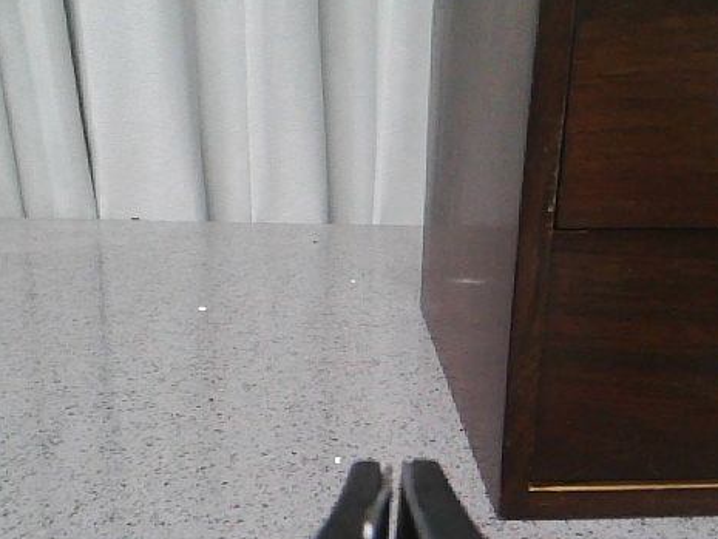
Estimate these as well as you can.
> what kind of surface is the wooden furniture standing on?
a shiny, pale speckled floor
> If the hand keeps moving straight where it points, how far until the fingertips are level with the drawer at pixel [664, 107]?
About 16.2 cm.
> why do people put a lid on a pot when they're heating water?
it keeps the heat in so the water boils faster.
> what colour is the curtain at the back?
white or pale grey
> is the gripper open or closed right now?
it looks closed or nearly closed, with just a thin gap between the fingers.
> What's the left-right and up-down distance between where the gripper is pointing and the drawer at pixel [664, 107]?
Right: 9.2 cm, up: 4.3 cm.
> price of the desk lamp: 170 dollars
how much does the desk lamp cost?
the desk lamp costs 170 dollars.
